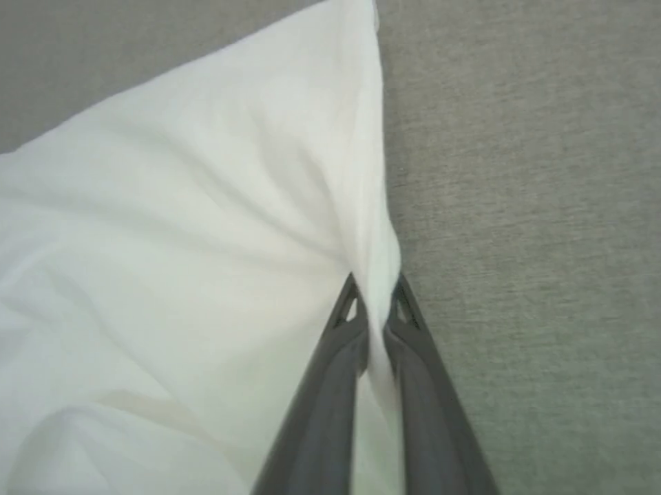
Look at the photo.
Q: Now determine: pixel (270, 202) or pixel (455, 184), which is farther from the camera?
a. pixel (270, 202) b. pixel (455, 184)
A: a
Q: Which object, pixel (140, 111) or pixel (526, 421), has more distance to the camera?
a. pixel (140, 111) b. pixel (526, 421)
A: a
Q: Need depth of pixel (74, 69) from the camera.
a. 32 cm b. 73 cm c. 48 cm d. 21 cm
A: d
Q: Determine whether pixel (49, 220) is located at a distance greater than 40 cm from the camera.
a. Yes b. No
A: b
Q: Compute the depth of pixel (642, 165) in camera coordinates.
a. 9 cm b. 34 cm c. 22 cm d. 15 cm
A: a
